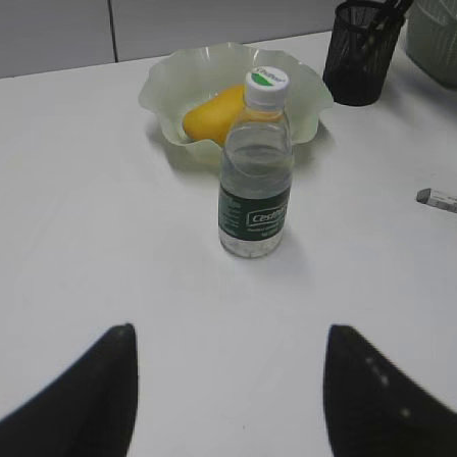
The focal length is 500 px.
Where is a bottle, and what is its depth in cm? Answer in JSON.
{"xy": [257, 152], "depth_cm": 37.7}
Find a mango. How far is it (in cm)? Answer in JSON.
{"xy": [208, 121], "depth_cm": 53.3}
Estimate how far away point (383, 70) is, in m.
0.61
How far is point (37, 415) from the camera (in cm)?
7.9
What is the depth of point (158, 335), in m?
0.40
